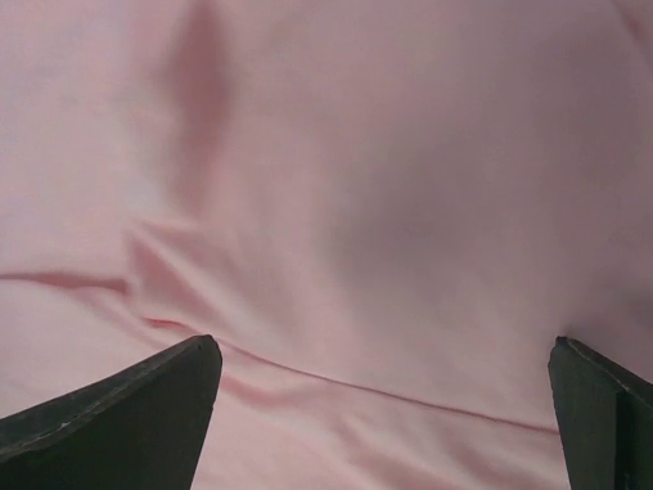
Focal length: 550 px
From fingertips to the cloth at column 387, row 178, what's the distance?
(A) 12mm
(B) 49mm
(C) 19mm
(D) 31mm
B
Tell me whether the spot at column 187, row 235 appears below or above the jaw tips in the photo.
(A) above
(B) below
A
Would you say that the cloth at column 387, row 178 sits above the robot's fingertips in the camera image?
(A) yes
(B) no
A
